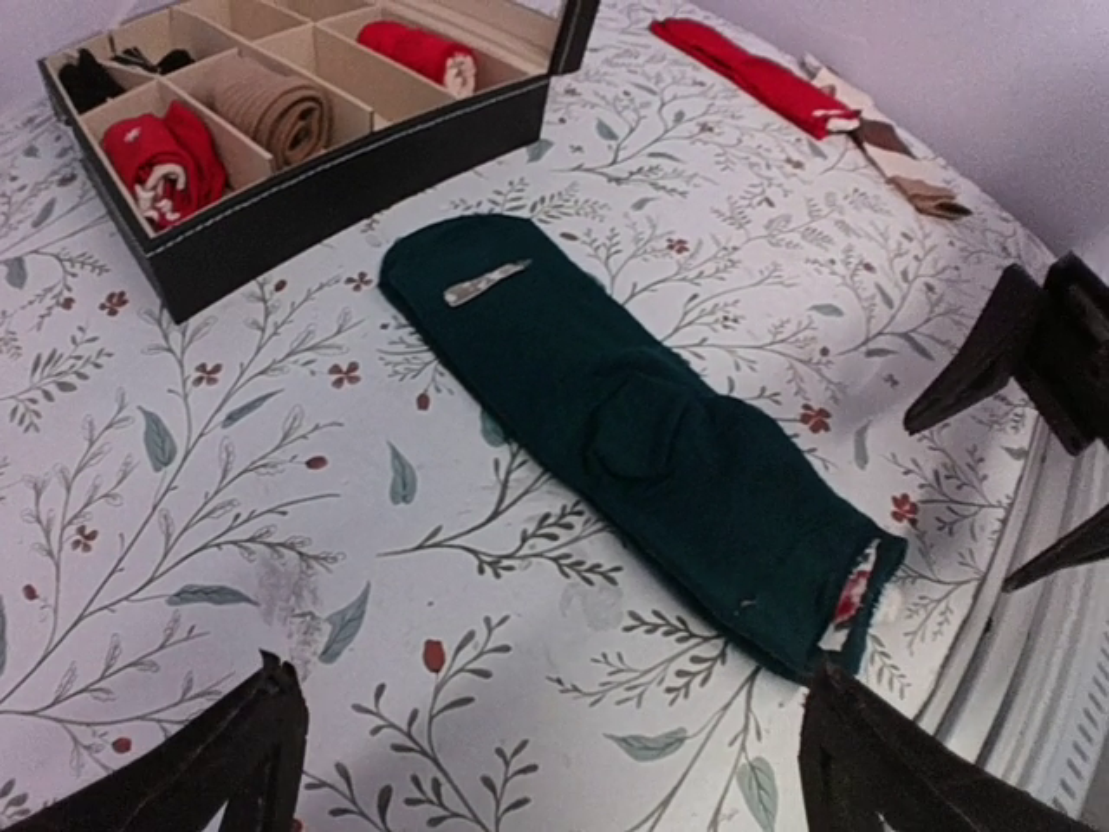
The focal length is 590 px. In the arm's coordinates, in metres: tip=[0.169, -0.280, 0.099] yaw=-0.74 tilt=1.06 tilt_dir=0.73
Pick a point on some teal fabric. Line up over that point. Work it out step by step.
Teal fabric: pixel (695, 475)
Where the gripper would land: (498, 733)
Offset right in the image: about 0.070 m
Offset up in the image: about 0.094 m
Image right, in the arm's axes = (cos(yaw), sin(yaw)) = (cos(-0.74), sin(-0.74)) = (0.738, -0.674)
Image up, in the arm's axes = (-sin(yaw), cos(yaw)) = (0.674, 0.738)
Move = offset right * image right + offset up * image up = 0.070 * (0.738, -0.674) + 0.094 * (0.674, 0.738) = (0.115, 0.022) m
New position = tip + move = (0.169, -0.280) + (0.115, 0.022) = (0.284, -0.258) m
Distance to move = sqrt(0.115^2 + 0.022^2) = 0.117 m
Already lined up (within 0.02 m)? 0.117 >= 0.02, so no
